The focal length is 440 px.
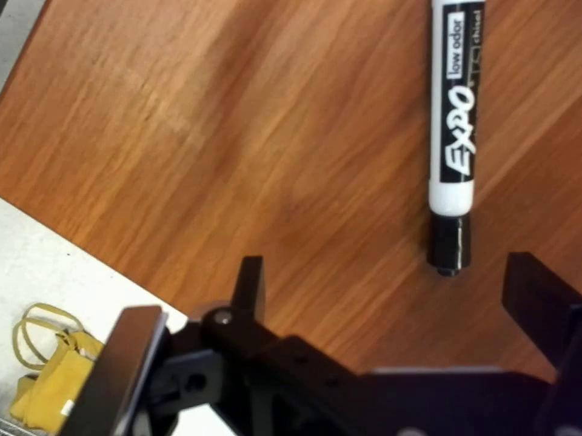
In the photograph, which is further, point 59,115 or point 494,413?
point 59,115

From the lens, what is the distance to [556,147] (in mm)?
182

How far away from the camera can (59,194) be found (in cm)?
20.7

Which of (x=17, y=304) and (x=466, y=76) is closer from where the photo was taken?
(x=466, y=76)

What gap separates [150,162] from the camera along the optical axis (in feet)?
0.653

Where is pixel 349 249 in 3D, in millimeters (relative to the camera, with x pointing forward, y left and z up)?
(206, -27, -15)

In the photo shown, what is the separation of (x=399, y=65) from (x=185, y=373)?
138mm

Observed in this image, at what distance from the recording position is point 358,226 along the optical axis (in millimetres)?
201

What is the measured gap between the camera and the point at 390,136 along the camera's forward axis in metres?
0.187

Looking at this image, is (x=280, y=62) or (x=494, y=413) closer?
(x=494, y=413)

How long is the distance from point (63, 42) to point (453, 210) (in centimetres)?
17.4

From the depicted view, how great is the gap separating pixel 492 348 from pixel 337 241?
0.095 meters

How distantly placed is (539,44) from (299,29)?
0.094 m

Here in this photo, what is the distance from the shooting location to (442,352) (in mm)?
219

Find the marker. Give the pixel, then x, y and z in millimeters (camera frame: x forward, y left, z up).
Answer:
(452, 139), at (171, -63, 31)

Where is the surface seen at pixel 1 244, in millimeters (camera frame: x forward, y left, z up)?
(1082, 685, -63)

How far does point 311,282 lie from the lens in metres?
0.213

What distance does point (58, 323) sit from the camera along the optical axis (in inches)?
44.83
